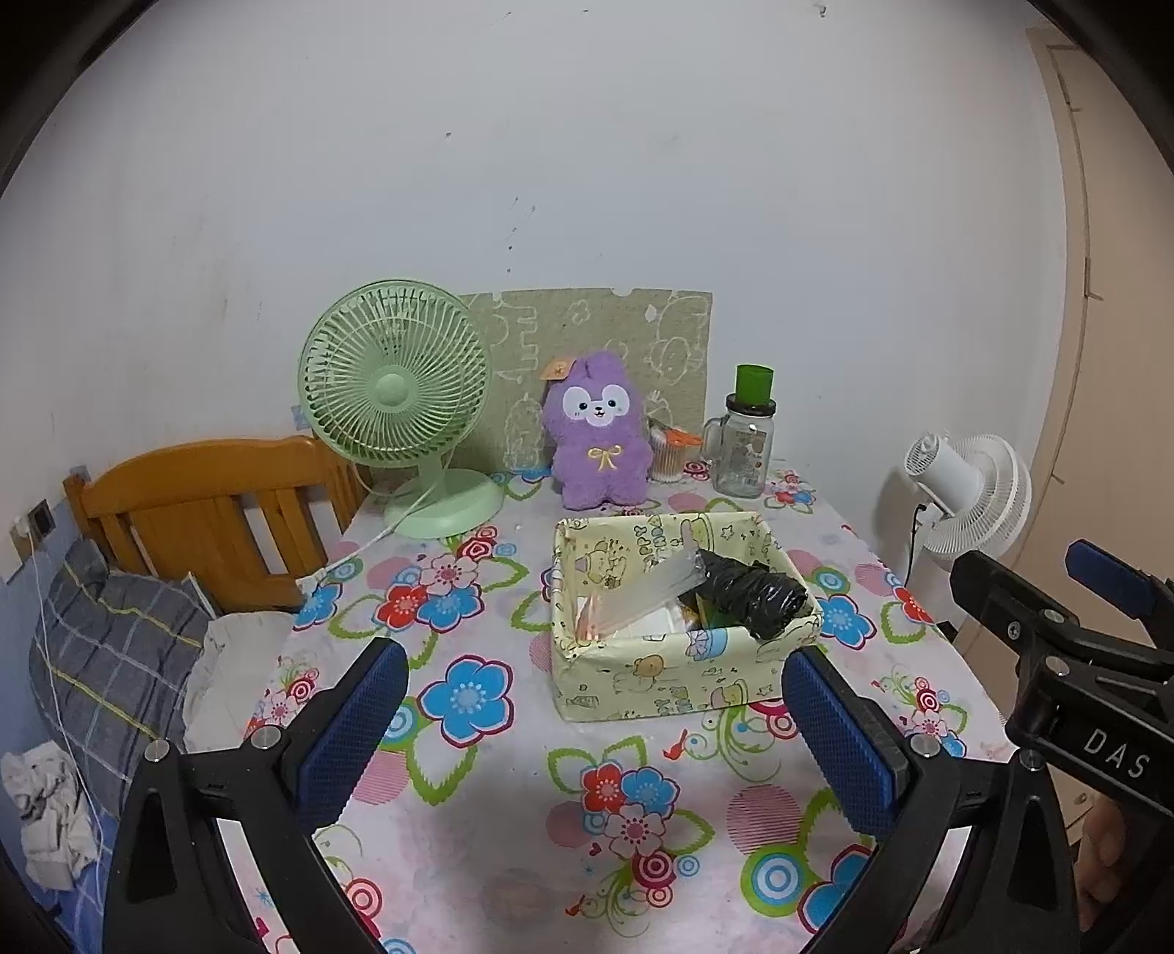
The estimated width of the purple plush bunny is 11.8cm.
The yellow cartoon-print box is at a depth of 29.4cm.
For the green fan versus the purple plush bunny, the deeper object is the purple plush bunny.
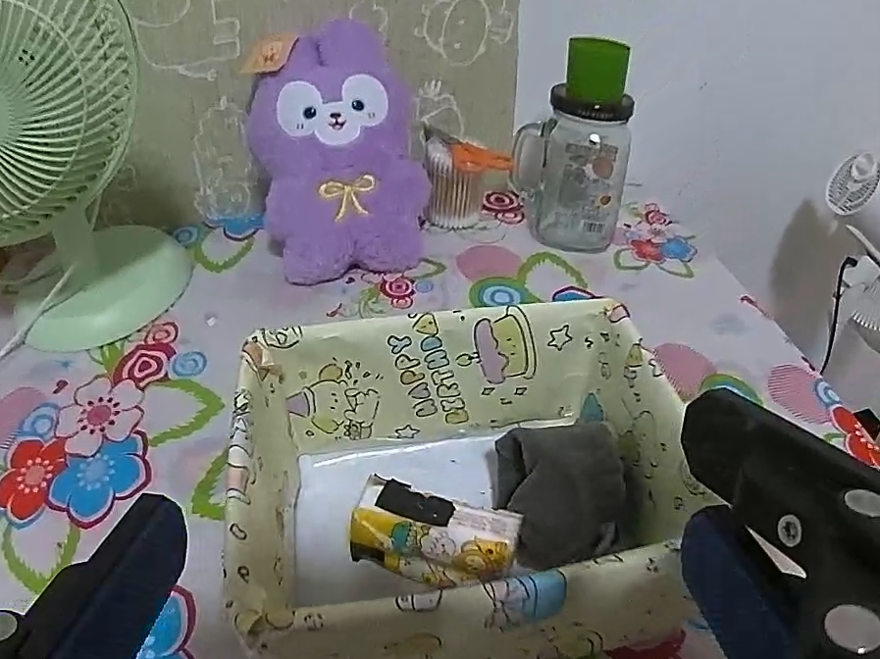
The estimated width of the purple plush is 12.1cm.
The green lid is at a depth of 44.0cm.
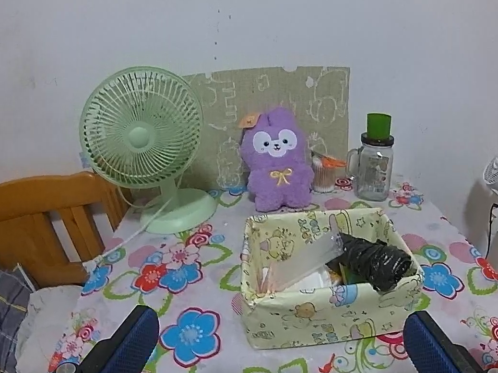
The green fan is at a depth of 40.2cm.
